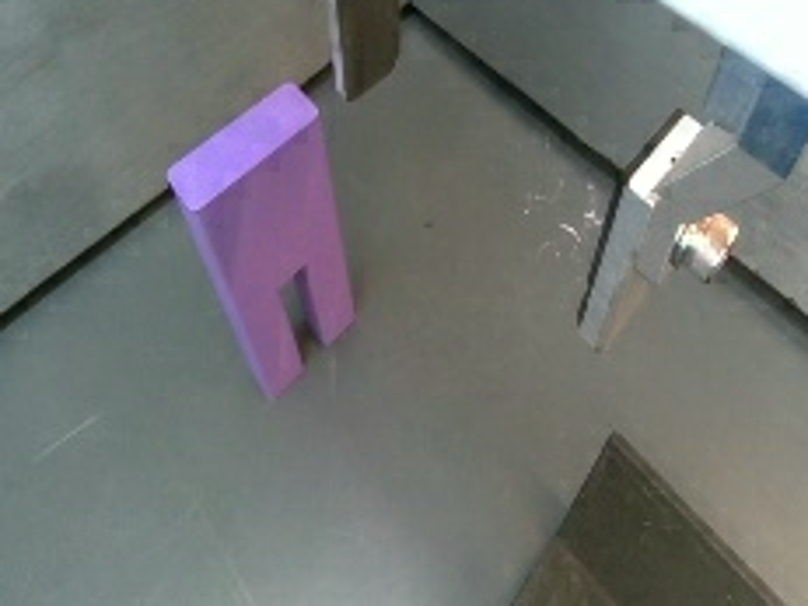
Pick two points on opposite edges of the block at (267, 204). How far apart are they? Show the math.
Actual span ≈ 9.8 cm
Endpoints: (232, 123), (328, 342)
Span in pixels = √((328 − 232)² + (342 − 123)²) = 239 px
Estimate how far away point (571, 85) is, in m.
0.33
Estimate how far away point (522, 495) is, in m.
0.24
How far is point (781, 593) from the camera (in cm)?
21.8
